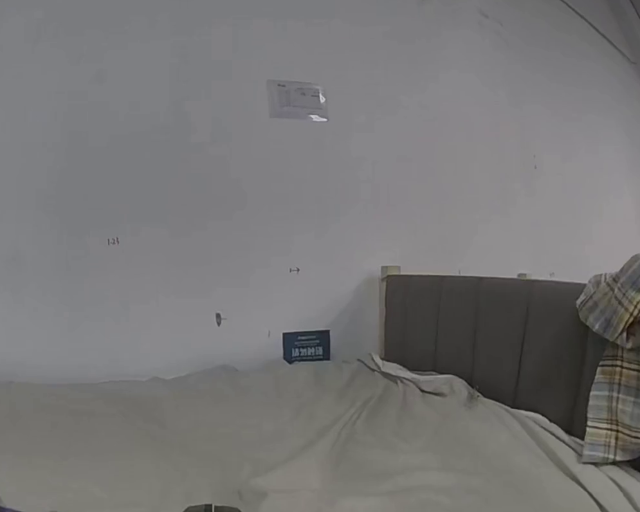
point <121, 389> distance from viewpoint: 0.86 m.
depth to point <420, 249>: 1.48 m.
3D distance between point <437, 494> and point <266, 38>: 1.52 m.
